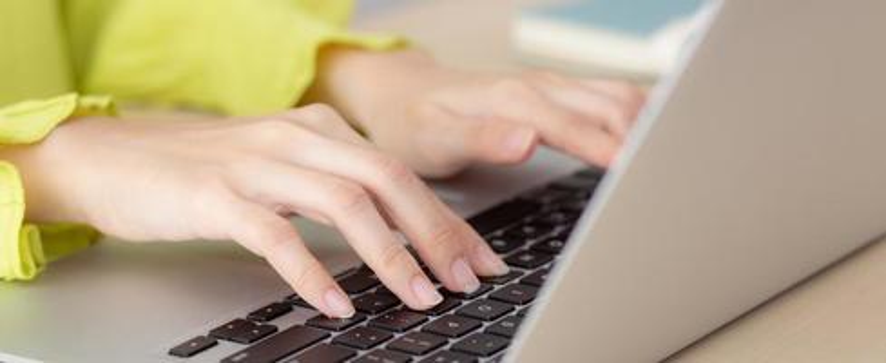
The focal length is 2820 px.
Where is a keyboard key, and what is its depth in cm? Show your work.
Position in the image: (502, 215)
Opposite edges: (471, 225), (537, 204)
Span in the image = sqrt((537 - 471)**2 + (225 - 204)**2) = 69 px
Actual span ~ 3.0 cm
Distance = focal length * actual span / span in the image = 2820 * 3.0 / 69 = 122.6 cm
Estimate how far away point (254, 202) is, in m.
1.140
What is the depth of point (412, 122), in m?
1.318
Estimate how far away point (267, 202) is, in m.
1.146
